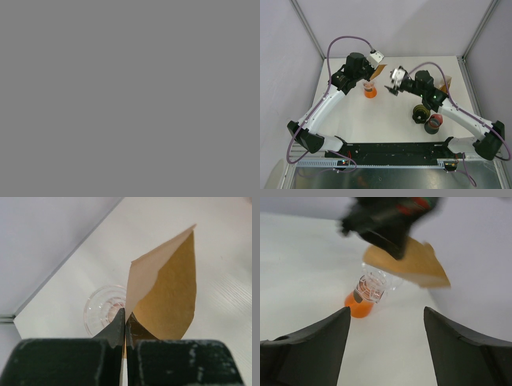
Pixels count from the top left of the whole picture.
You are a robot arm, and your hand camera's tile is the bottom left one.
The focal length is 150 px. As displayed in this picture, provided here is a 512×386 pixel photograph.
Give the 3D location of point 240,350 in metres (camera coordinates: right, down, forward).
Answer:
(0.267, 0.136, 0.360)

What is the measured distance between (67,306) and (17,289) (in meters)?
0.207

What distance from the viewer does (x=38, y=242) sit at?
486 millimetres

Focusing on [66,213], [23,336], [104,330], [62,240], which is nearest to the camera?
[104,330]

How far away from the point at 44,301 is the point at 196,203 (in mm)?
617

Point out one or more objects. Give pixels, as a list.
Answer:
- brown cone (165, 299)

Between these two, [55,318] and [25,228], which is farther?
[55,318]

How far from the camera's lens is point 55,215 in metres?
0.458

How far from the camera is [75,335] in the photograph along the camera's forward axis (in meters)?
0.515

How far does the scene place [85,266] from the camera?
1.803ft

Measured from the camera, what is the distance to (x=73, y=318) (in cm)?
52.9

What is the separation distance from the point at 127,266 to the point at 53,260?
289mm

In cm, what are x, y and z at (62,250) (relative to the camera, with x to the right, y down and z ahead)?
(-23.8, -15.5, 56.5)

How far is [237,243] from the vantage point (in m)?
0.399

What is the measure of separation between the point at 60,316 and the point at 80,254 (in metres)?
0.236

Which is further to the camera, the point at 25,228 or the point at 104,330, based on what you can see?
the point at 25,228

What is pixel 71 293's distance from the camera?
0.550 metres

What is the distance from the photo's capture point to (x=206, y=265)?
41.6 centimetres
